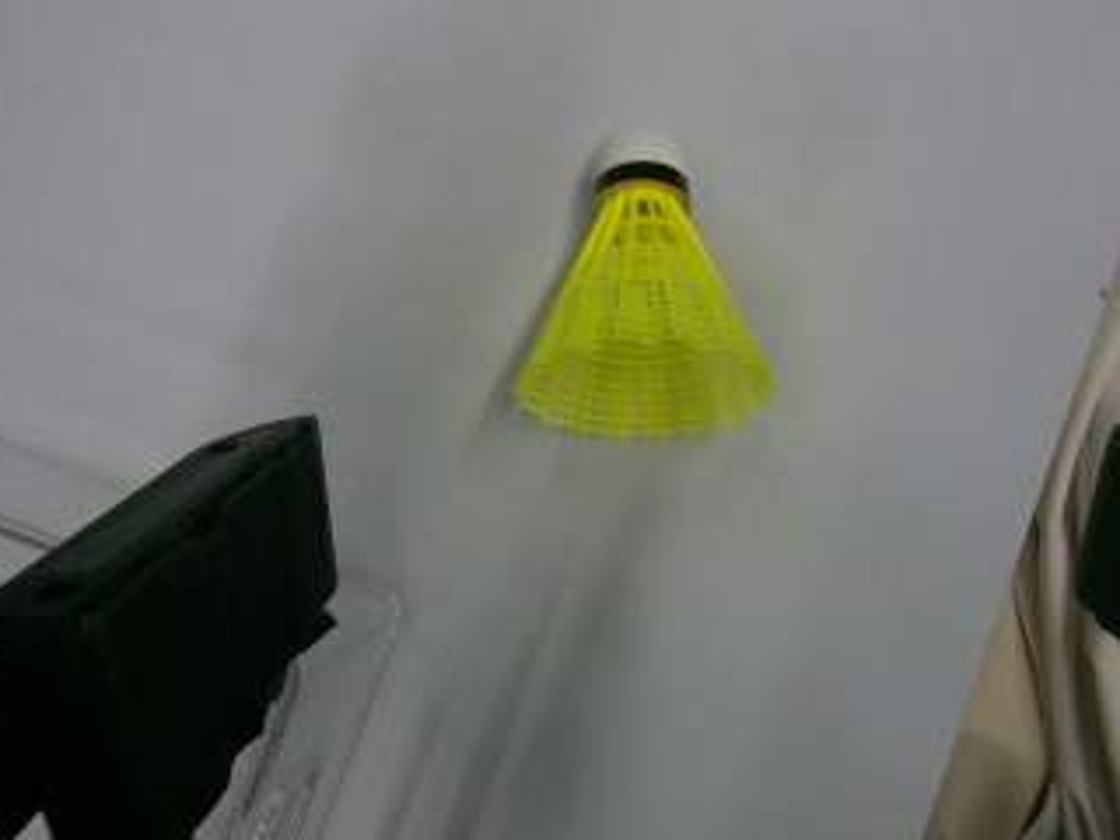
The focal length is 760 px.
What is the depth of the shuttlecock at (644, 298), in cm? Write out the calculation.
Physical size ≈ 5.0 cm
Opposite edges: (572, 270), (758, 343)
Size in the image = √((758 − 572)² + (343 − 270)²) = 200 px
Depth = focal length × physical size / size in the image = 760 × 5.0 / 200 = 19.0 cm
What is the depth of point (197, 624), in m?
0.07
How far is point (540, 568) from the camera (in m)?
0.22
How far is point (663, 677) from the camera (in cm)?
21.5
